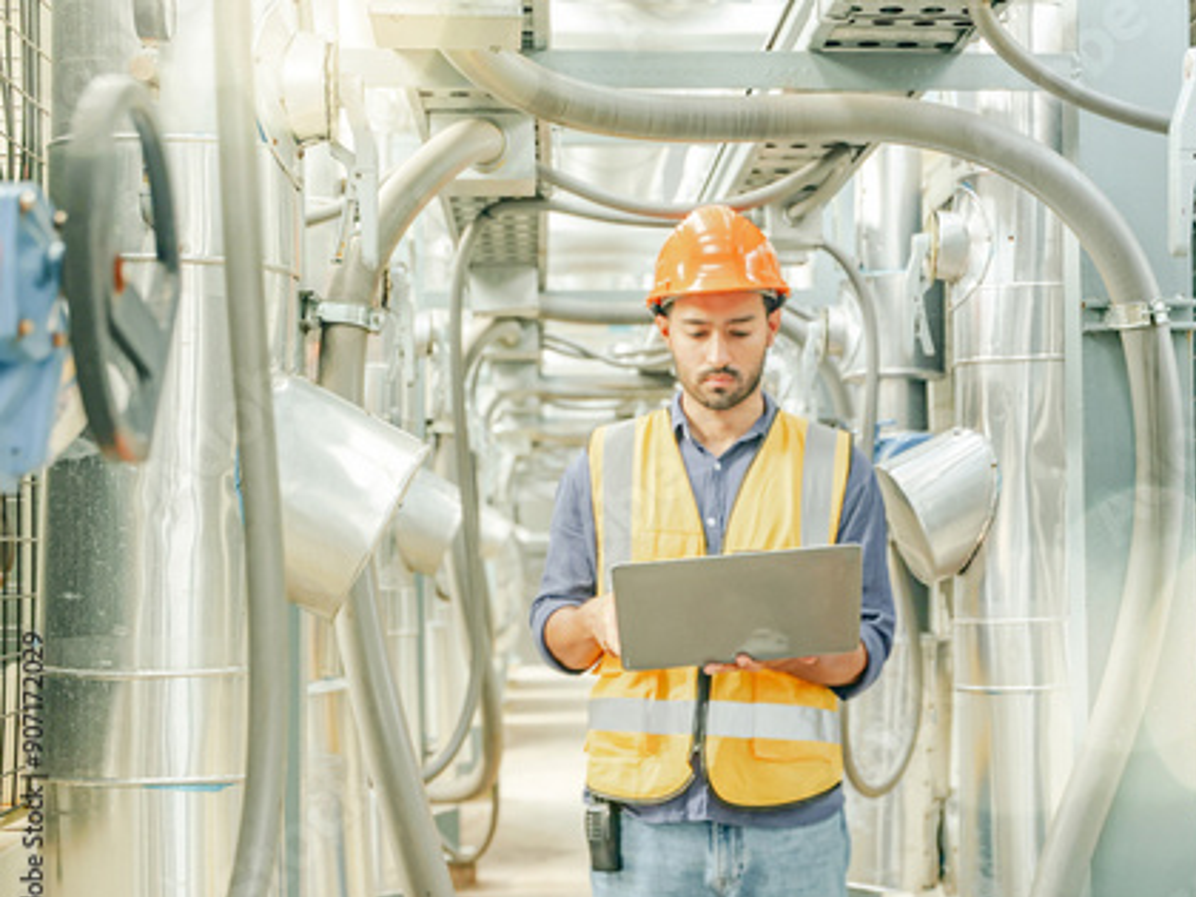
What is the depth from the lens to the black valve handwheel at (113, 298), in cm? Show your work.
Opposite edges: (105, 74), (139, 463)
Physical span parallel to the image plane ~ 28.0 cm
Span in pixels = sqrt((139 - 105)**2 + (463 - 74)**2) = 390 px
Focal length ~ 1600 px
Depth = focal length * physical span / span in pixels = 1600 * 28.0 / 390 = 114.9 cm
